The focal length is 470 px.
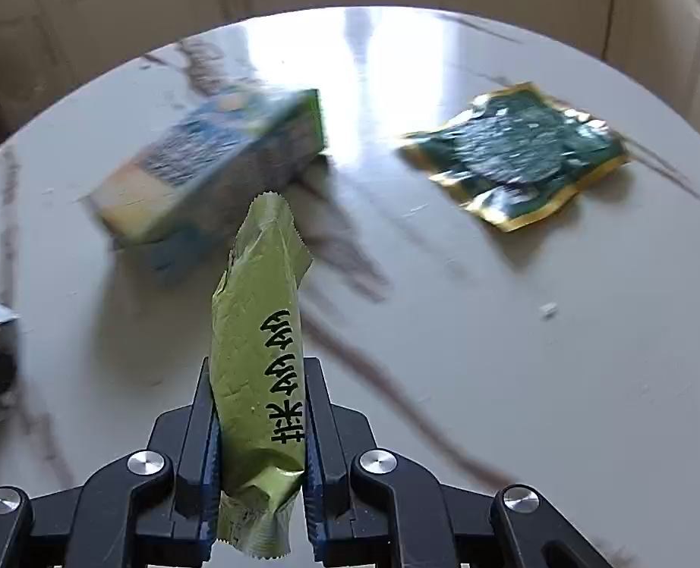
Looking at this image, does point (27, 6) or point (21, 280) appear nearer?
point (21, 280)

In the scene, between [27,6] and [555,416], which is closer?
[555,416]

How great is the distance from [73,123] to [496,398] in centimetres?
31.8

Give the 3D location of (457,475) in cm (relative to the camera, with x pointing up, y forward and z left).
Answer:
(-5.9, 13.7, -3.6)

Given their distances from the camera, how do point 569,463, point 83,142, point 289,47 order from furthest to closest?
point 289,47 > point 83,142 > point 569,463

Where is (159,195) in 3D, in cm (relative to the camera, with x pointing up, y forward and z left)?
(3.5, 17.1, 7.4)

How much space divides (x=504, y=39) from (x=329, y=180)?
0.653 ft

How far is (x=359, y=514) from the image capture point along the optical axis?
0.251ft

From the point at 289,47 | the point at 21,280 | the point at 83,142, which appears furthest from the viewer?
the point at 289,47

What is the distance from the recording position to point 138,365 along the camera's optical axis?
16.6 centimetres

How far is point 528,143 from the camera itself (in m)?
0.215

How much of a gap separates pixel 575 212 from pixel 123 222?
0.635 feet

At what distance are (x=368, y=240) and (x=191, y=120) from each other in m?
0.096

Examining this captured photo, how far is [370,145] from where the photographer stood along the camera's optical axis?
0.763 ft

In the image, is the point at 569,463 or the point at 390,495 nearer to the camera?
the point at 390,495

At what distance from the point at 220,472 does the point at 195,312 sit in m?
0.100

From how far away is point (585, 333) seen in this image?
161 mm

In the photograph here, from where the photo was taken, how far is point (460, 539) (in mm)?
73

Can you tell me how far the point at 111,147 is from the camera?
0.256m

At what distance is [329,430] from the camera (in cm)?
9.4

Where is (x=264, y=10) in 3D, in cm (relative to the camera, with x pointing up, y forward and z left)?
(52.1, 78.0, 14.3)

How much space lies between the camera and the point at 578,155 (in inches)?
8.11

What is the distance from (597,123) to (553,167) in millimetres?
51
